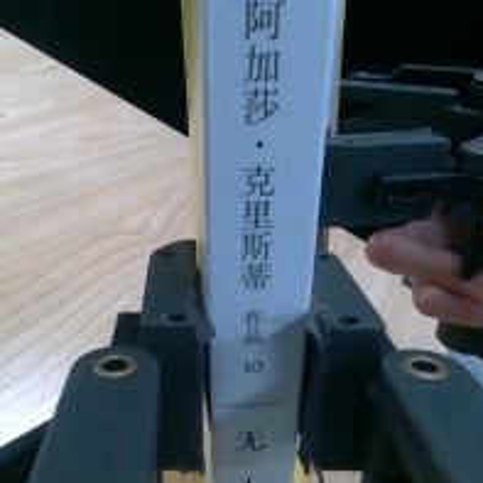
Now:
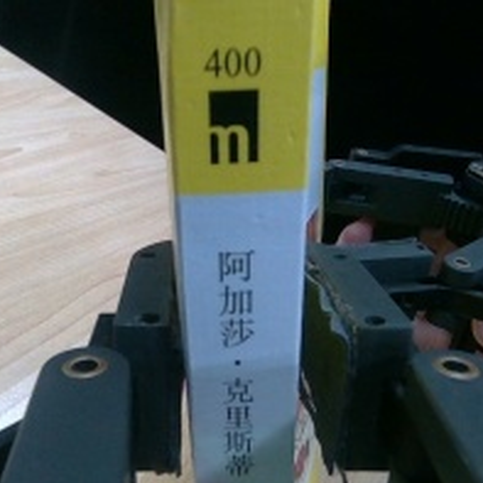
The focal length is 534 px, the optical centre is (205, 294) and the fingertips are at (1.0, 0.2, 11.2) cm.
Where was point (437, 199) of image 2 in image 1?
[441, 111]
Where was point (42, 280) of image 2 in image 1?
[34, 241]
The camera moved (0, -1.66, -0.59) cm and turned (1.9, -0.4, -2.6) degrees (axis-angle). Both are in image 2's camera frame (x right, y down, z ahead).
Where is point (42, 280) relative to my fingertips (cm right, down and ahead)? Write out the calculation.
Match in image 1: (34, 241)
Lens distortion: small
With the camera's turn undone = (34, 241) rotated by (-1.9, 0.4, 2.6) degrees = (41, 251)
Parallax in y = 251 − 280 = -29 px
Pixels from centre = 251 − 294 = -43 px
Depth = (focal length × move down − pixels from centre × move ahead) / parallax = (534 × (-1.66) − (-43) × (-0.59)) / (-29) = (-886.44 − 25.37) / (-29) = -911.81 / (-29) = 31.4 cm
Right of the camera = (x − centre x) × depth / focal length = (42 − 205) × 31.4 / 534 = -9.6 cm
Down from the camera = (y − centre y) × depth / focal length = (280 − 294) × 31.4 / 534 = -0.8 cm
From the fingertips = (right, down, depth) − fingertips = (-9.6, -0.8, 31.4) − (1.0, 0.2, 11.2) = (-10.6, -1.0, 20.2) cm
If I closed now, would that point be between the fingertips? no
